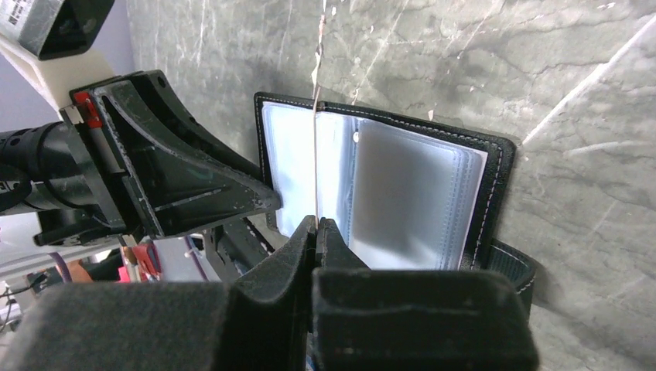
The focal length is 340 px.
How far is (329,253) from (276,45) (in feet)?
0.581

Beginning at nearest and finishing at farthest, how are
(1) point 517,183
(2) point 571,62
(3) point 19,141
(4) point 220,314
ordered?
(4) point 220,314 < (2) point 571,62 < (1) point 517,183 < (3) point 19,141

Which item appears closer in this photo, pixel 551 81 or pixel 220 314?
pixel 220 314

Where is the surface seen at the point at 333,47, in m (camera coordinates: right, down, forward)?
(0.000, -0.075, 0.185)

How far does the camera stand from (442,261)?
150 mm

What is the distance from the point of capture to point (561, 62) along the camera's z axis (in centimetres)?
10.6

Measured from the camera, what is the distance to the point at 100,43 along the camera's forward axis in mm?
540

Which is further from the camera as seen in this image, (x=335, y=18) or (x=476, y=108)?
(x=335, y=18)

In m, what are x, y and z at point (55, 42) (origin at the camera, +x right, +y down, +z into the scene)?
(-0.146, -0.074, 0.174)

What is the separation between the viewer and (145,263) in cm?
80.5

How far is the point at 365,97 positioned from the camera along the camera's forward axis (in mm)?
174

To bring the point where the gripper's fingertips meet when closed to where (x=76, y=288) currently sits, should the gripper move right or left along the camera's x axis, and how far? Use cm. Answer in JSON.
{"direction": "left", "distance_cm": 2.0}

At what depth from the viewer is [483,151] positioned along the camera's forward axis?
126mm

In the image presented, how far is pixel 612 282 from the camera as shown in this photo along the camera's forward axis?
0.354 ft

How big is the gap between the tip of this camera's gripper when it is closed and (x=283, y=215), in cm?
9.9

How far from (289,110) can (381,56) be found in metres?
0.068

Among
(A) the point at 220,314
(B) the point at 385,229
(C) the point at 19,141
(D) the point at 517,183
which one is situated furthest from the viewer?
(C) the point at 19,141

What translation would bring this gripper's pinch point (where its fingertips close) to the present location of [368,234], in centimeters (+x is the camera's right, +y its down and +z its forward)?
(2.5, 0.9, 3.5)

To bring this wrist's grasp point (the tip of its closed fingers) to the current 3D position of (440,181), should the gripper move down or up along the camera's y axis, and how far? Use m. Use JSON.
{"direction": "up", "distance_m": 0.020}

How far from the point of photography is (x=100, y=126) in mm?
188

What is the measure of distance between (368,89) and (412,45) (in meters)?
0.033

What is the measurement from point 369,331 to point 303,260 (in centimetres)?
6.4

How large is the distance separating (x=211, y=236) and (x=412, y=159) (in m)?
0.318

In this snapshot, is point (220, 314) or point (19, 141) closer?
point (220, 314)

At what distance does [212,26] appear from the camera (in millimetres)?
299

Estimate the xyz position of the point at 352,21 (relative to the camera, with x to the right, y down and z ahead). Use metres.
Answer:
(0.009, -0.083, 0.170)

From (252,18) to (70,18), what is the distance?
0.365 feet
